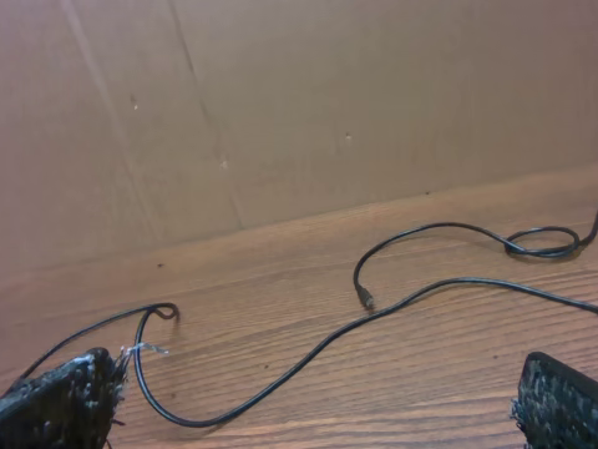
Does the brown cardboard wall at x=305, y=114 appear deeper in the image than the spot at pixel x=474, y=308? Reply YES or NO.
YES.

Does the spot at pixel x=71, y=382 appear deeper in the image than the spot at pixel x=456, y=192? Reply YES or NO.
NO.

I'd like to know the distance between the spot at pixel x=456, y=192 and the brown cardboard wall at x=305, y=114. Give it in millimetres.
250

Depth of the spot at pixel x=118, y=77 from the viewer in millimetres?
580

